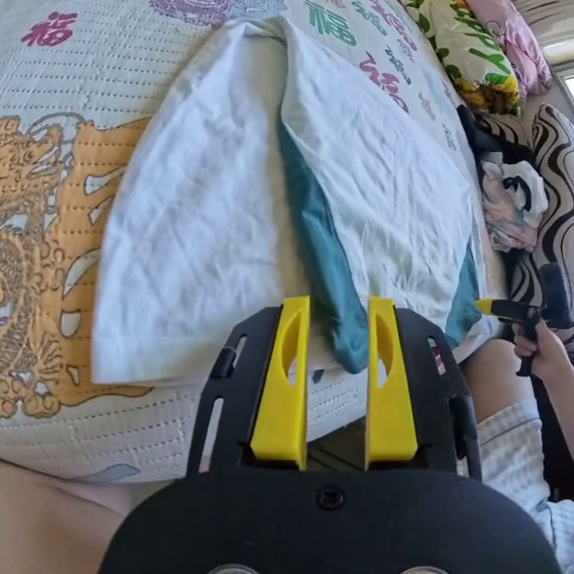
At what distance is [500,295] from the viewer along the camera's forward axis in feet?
1.662

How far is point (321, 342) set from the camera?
18.5cm

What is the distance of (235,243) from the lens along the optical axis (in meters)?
0.160

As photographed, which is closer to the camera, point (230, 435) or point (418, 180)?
point (230, 435)

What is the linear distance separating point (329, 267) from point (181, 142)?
127 mm

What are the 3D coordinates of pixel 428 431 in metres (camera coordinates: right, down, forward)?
(0.037, 0.040, 0.057)

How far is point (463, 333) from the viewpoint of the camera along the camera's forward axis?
0.316 m

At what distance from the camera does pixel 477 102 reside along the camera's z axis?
71.8 cm

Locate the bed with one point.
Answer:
(7, 143)

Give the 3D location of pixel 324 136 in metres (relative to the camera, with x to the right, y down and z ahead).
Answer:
(0.026, -0.121, 0.189)

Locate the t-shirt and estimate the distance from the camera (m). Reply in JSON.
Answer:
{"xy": [203, 209], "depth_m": 0.150}

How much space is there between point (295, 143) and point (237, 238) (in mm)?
85

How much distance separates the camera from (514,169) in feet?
1.589

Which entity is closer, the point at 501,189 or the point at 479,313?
the point at 479,313

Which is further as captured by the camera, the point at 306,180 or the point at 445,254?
the point at 445,254

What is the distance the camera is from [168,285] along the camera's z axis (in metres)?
0.134

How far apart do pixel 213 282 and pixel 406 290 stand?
191mm

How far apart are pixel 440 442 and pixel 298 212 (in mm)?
161

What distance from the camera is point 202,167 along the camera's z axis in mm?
151
